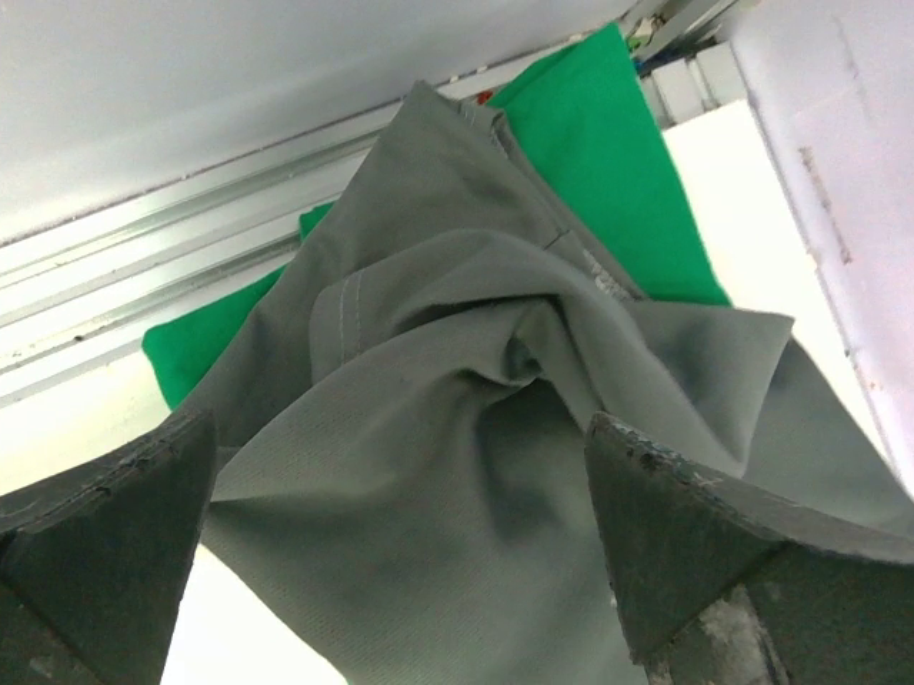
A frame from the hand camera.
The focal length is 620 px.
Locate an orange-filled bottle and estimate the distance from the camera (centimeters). Not in this picture
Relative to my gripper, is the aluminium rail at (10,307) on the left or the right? Left
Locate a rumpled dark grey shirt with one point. (469,386)
